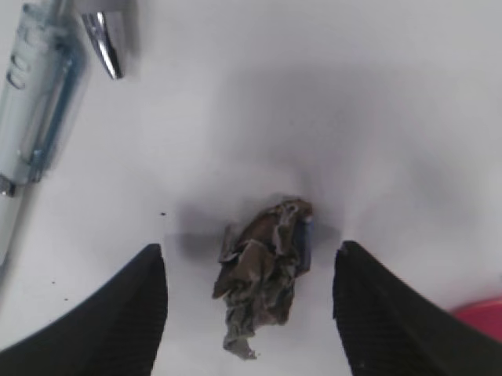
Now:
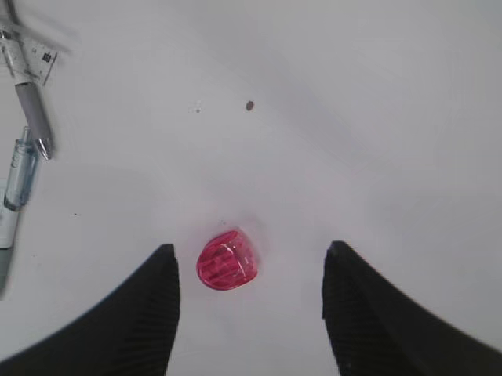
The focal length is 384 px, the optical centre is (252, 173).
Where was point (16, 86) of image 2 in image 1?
out of view
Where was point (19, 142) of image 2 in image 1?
[32, 16]
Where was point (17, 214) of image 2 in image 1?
[20, 201]
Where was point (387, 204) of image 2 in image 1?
out of view
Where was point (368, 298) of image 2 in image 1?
on the gripper
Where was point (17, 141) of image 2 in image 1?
[28, 10]
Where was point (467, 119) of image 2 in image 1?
out of view
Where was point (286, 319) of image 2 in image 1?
out of view
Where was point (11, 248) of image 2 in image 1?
[3, 265]
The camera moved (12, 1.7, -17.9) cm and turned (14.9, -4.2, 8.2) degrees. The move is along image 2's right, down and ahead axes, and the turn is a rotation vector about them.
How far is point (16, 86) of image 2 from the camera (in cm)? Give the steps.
Match in image 1: out of view, so can't triangulate
Depth ~ 27.2 cm
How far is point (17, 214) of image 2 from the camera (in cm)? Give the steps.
Match in image 1: (20, 201)
Lens distortion: small
With the camera's turn undone = (20, 201) rotated by (-14.9, 4.2, -8.2) degrees = (57, 335)
Parallax in y = 335 - 214 = 121 px
Pixels from centre = 335 - 173 = 162 px
Depth = (focal length * move down - pixels from centre * move ahead) / parallax = (384 * 1.7 - 162 * (-17.9)) / 121 = (652.8 - (-2899.8)) / 121 = 3552.6 / 121 = 29.4 cm
